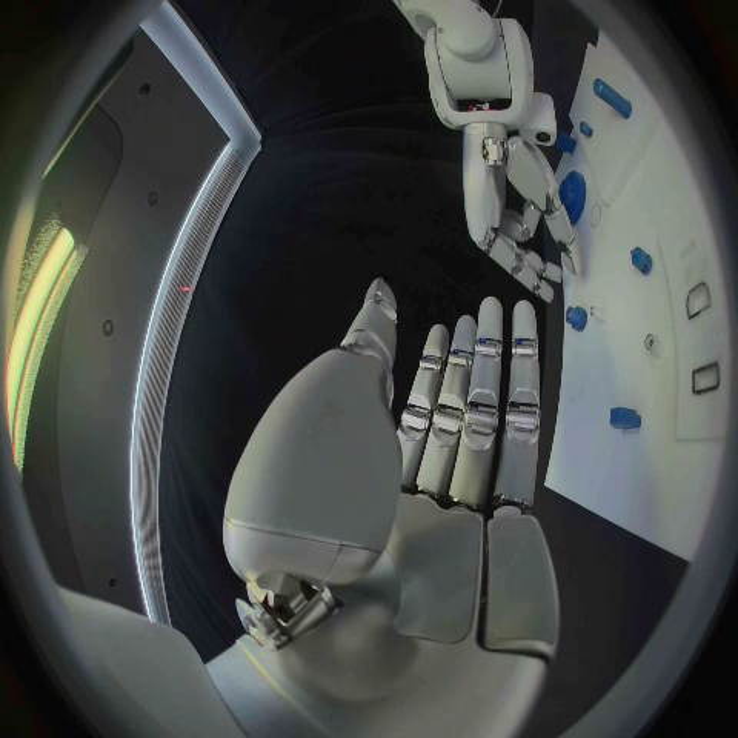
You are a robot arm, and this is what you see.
how far away is the spot at <552, 468> from the camera in this shot
18.2 centimeters
how far away is the spot at <266, 285> from the camera in this shot
74.3 centimeters
how far away is the spot at <437, 217> from the camera in this shot
61.8 centimeters
how far away is the spot at <366, 208> from the camera in this shot
68.8 centimeters
how far away is the spot at <225, 329> from the camera in this shot
76.9 centimeters
how far away is the spot at <211, 337> from the camera in this shot
78.8 centimeters
